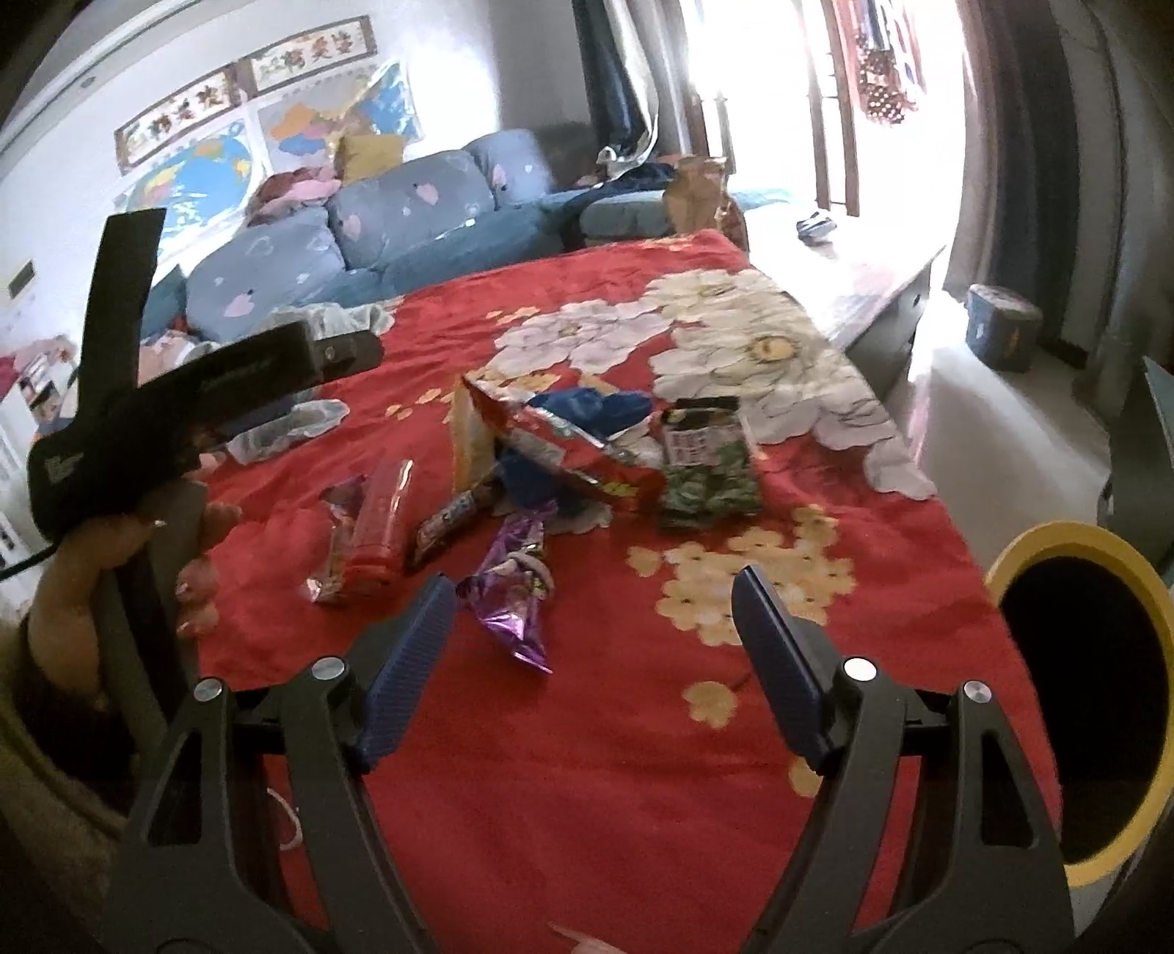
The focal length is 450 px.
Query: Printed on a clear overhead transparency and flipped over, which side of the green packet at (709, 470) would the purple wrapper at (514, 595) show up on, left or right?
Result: Right
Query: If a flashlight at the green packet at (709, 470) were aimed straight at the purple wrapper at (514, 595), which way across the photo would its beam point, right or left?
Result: Left
